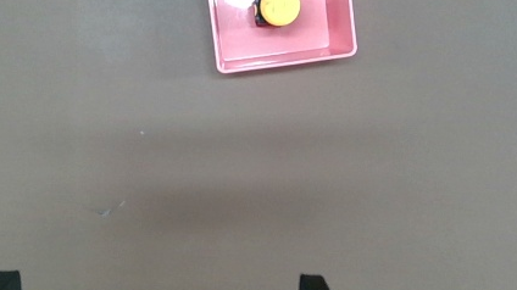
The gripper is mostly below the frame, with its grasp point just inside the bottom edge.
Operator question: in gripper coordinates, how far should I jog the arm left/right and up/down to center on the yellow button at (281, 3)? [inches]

It's 3.8 in right and 5.3 in up in the gripper's frame.

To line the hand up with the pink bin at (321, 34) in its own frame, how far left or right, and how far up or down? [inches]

To center the pink bin at (321, 34) on the tool axis, the gripper moves 6.3 in right and 4.2 in up.

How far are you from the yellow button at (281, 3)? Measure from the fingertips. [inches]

Estimated at 14.0 in.

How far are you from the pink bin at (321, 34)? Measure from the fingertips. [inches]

Estimated at 17.3 in.

